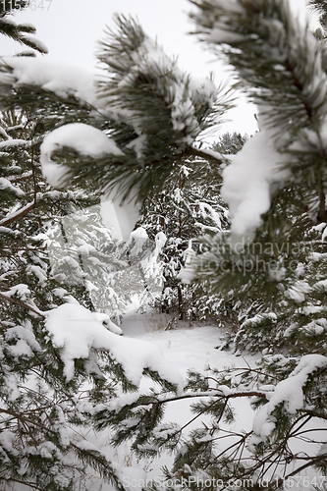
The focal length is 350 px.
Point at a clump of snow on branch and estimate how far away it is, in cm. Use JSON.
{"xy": [97, 337], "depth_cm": 107.6}
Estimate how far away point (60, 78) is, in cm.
67.1
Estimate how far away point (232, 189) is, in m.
0.654
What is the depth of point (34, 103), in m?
0.678
